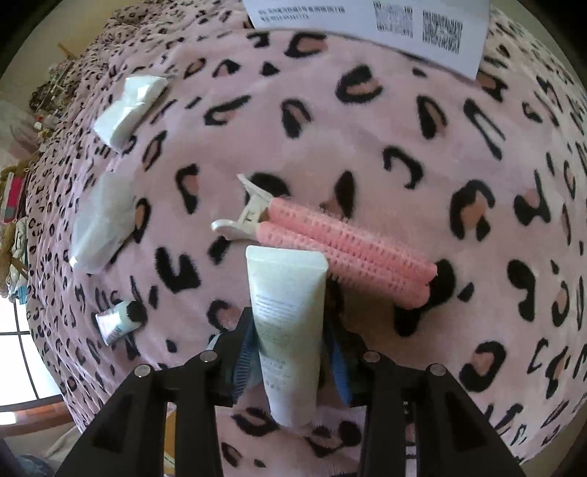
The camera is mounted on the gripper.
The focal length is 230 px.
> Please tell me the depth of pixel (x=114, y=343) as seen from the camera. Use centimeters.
17.3 centimeters
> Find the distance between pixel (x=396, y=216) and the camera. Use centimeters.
10.2 centimeters
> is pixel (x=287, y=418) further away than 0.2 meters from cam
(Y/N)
N
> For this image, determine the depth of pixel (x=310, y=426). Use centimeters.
11.7 centimeters
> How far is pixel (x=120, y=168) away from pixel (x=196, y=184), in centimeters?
12.8 centimeters
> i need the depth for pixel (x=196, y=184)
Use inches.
5.2 inches
